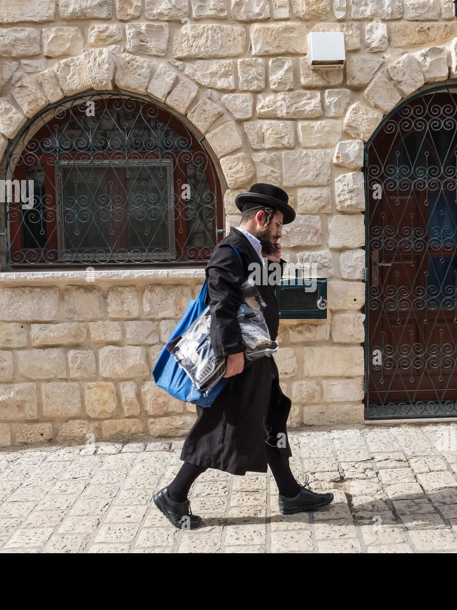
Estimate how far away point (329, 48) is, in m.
4.86
